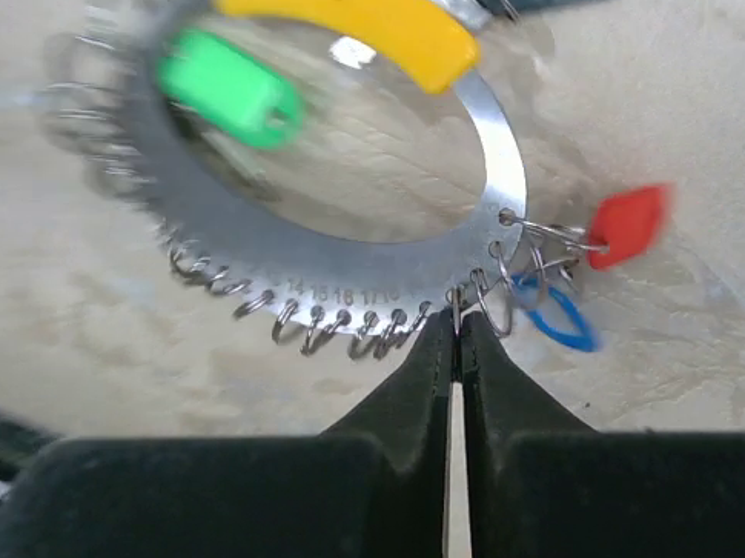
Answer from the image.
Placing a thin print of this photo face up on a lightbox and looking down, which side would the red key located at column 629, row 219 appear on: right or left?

right

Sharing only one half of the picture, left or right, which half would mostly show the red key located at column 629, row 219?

right

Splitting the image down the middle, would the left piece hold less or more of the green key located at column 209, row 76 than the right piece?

more

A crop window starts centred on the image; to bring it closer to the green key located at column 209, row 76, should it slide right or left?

left

